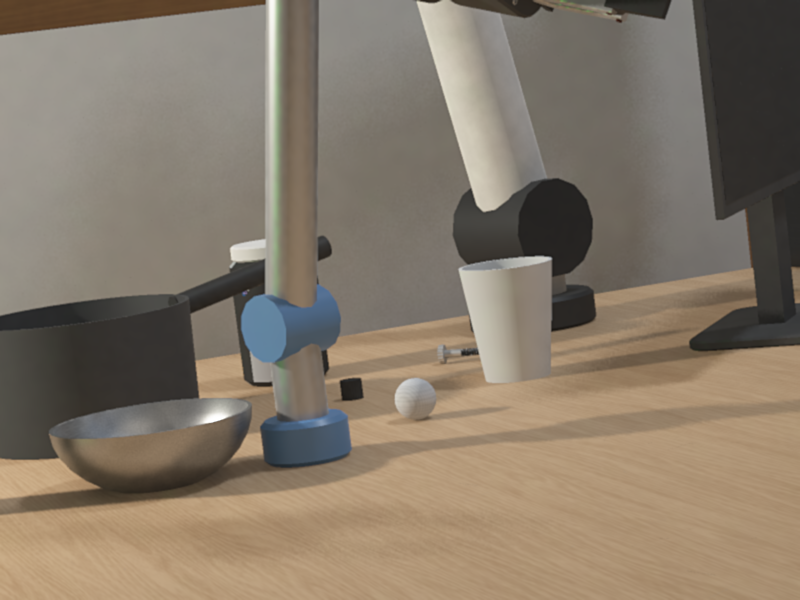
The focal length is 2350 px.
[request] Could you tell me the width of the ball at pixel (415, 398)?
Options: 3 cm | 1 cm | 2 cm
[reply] 3 cm
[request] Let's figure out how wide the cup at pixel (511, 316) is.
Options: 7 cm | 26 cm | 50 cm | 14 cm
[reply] 7 cm
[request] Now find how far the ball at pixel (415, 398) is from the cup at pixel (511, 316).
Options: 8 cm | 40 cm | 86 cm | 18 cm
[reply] 18 cm
